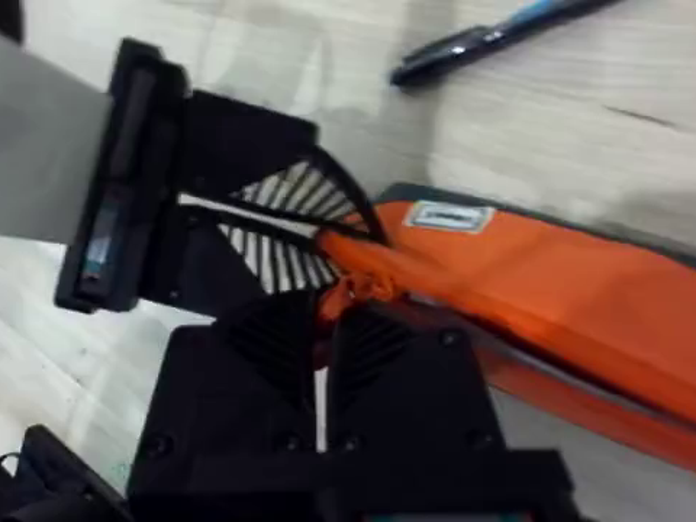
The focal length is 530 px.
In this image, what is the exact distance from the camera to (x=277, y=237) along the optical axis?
0.729 feet

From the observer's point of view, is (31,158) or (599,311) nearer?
(31,158)

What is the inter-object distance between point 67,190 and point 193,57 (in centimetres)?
24.0

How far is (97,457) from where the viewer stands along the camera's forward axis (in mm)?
431

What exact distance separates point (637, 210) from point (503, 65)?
99 mm

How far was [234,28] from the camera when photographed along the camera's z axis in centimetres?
36.0

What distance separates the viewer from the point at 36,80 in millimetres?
148

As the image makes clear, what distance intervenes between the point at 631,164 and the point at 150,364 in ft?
1.13

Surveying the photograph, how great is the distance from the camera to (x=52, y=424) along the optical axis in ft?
1.50

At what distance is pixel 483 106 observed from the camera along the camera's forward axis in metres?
0.29

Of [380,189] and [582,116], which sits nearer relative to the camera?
[582,116]

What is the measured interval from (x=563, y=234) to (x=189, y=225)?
15.3 cm

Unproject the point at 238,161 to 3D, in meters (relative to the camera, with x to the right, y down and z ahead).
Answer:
(-0.043, -0.039, 0.206)

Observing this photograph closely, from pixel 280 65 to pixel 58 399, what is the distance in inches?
13.51

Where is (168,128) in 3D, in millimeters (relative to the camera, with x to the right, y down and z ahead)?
(-66, -49, 190)

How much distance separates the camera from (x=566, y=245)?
8.69 inches

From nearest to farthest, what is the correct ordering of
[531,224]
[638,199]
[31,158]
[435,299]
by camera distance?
1. [31,158]
2. [435,299]
3. [531,224]
4. [638,199]

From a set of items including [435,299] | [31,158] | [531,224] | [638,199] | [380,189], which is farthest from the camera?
[380,189]

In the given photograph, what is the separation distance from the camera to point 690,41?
24.7cm

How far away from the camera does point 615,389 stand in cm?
18.4

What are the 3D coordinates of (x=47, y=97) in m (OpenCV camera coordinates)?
(-0.090, -0.049, 0.153)

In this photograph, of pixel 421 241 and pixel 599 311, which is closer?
pixel 599 311

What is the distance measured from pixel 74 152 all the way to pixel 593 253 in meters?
0.20
